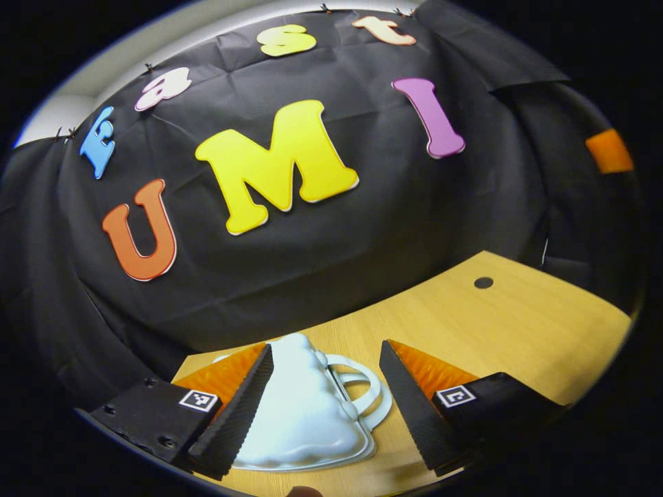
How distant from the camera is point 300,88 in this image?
1.441 ft

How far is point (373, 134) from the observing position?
0.475m

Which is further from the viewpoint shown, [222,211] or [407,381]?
[222,211]

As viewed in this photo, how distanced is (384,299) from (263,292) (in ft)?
1.077

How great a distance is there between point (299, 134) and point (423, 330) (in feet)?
1.942

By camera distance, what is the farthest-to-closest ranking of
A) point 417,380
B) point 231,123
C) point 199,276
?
point 199,276 > point 231,123 > point 417,380

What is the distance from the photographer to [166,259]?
498 mm

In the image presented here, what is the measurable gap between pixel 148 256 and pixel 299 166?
524 mm

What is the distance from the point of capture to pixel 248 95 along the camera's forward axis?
0.429 meters

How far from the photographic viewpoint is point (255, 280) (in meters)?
0.532

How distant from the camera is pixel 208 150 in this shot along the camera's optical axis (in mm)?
451

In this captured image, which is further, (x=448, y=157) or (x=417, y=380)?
(x=448, y=157)

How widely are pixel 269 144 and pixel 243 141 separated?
0.233 feet

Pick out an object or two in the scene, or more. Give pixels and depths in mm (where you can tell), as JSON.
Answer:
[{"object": "table", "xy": [496, 324], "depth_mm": 343}, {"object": "closed white suitcase", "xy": [302, 414]}]

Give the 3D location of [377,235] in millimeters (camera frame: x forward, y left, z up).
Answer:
(533, -113, 36)

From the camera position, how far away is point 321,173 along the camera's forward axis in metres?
0.487

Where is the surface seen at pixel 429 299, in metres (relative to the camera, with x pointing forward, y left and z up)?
(0.529, -0.258, -0.150)

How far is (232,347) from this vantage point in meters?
0.573
